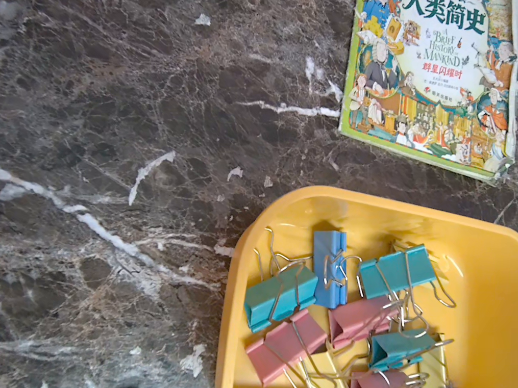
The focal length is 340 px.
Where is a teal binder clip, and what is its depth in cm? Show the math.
Position in the image: (396, 272)
Endpoints: (362, 283), (431, 262)
Span in pixels = √((431 − 362)² + (283 − 262)²) = 72 px
Real span ≈ 5.3 cm
Distance from the camera = focal length × real span ÷ span in pixels = 340 × 5.3 ÷ 72 = 25.0 cm
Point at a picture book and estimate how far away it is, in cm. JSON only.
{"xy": [429, 96], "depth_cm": 30.7}
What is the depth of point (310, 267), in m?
0.25
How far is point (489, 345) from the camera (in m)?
0.29
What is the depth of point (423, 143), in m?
0.30
